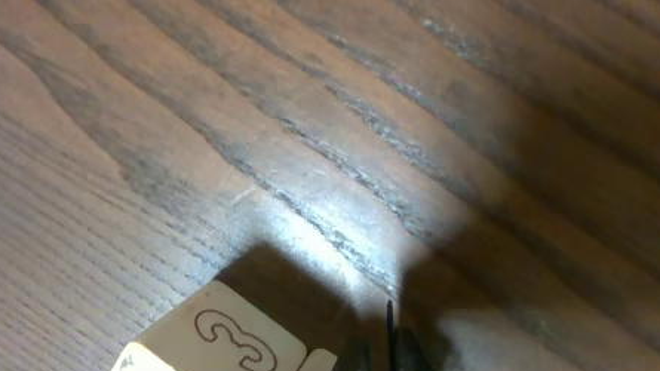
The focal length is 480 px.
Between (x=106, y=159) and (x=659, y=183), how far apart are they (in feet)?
0.403

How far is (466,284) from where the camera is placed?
10.1 cm

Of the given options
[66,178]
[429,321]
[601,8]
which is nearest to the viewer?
[601,8]

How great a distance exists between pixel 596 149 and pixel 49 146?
0.418 ft

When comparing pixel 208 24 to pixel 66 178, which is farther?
pixel 66 178

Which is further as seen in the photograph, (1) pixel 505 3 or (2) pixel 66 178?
(2) pixel 66 178

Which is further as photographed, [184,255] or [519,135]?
[184,255]

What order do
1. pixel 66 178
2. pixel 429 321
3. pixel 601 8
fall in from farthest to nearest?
pixel 66 178, pixel 429 321, pixel 601 8

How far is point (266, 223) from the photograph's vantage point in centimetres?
11.3

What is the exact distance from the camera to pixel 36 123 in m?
0.126

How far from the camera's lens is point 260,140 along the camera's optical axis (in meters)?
0.109

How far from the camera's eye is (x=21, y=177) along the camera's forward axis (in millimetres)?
131

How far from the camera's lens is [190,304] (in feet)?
0.353

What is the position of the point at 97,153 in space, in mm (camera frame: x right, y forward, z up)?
(-57, 123, 8)

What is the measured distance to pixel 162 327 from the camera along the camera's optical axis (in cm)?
9.8

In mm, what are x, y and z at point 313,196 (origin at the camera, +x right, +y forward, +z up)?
(-3, 108, -2)

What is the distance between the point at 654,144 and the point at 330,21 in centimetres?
6.7

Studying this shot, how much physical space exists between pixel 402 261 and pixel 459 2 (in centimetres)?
5.4

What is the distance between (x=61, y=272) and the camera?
0.440 ft

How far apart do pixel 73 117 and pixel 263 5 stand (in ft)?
0.186

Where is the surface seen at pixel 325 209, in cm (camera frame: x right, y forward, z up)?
(-0.1, 10.8, -0.5)

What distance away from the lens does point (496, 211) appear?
0.097 metres
